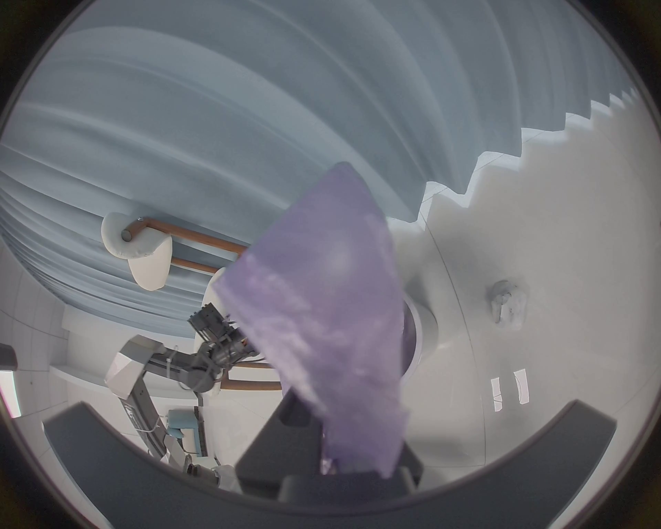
quick check: point (210, 332) or point (327, 161) closer to cam? The closer one is point (210, 332).
Compare the depth of point (381, 116) and point (222, 222); which is closer to the camera? That's point (381, 116).
Give an estimate of the distance between point (381, 116) and point (194, 222). (Unit: metres) It comes to 0.522 m.
Checking: how far is point (287, 153) from my camera right now? (Unit: metres) It's roughly 0.353 m from the lens.
Let me know the depth of point (452, 407). (Unit: metres) Somewhere near 0.311 m.
Compute the depth of point (194, 222) in camera coordinates. (Unit: metres) Close to 0.402 m.
